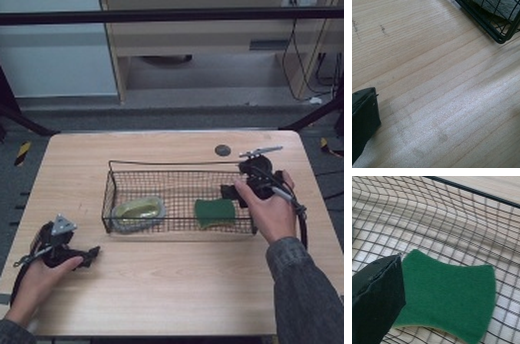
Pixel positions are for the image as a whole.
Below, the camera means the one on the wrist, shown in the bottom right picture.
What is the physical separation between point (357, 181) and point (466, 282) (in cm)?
21.4

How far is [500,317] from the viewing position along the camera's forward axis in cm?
20.8

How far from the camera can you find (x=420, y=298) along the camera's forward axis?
205mm

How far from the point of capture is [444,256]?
9.63 inches

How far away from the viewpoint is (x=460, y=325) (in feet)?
0.62

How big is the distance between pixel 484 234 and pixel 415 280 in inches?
3.73

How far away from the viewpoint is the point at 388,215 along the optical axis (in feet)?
0.92

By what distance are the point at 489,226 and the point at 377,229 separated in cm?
13.5

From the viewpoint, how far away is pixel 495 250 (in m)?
0.23

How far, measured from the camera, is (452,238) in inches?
9.92

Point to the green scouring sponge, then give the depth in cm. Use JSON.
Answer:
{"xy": [444, 296], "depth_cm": 20.0}

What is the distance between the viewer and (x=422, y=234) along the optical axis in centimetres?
26.2

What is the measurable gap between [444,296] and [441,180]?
0.10 meters

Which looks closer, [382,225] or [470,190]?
[470,190]

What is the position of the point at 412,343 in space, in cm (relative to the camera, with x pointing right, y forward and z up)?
(-2.1, 21.8, -8.0)

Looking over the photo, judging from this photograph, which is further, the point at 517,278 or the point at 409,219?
the point at 409,219

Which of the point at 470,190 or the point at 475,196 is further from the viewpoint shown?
the point at 475,196

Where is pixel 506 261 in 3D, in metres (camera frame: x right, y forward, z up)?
(0.078, 0.228, -0.002)
